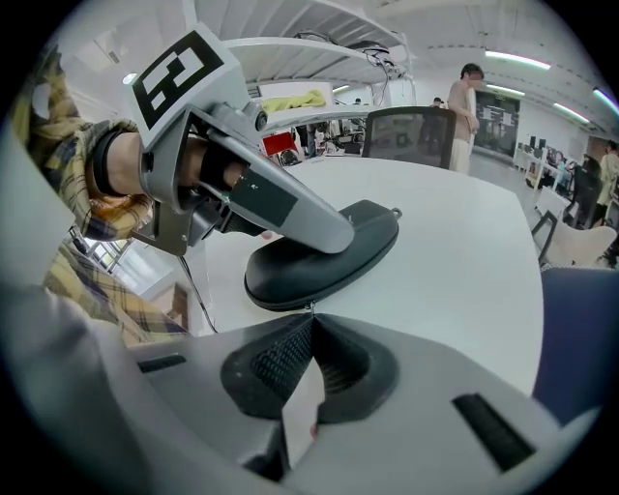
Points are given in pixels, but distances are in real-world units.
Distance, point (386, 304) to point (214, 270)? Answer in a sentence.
Measured in 3D, the distance from point (386, 304) to point (214, 270) is 9.6 inches.
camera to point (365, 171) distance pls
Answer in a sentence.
The camera sees point (365, 171) at a depth of 15.5 inches.
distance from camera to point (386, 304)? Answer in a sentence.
Point (386, 304) appears at a camera distance of 4.8 inches.
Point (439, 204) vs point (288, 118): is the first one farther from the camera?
No.
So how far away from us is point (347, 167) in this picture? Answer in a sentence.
Point (347, 167) is at a depth of 17.9 inches.
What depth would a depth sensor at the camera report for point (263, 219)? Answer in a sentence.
In camera coordinates, point (263, 219) has a depth of 3.2 inches.
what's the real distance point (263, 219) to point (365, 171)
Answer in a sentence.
The segment joining point (263, 219) and point (365, 171) has a length of 16.2 inches.
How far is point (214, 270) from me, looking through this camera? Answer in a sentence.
From the lens, point (214, 270) is about 8.1 inches away.
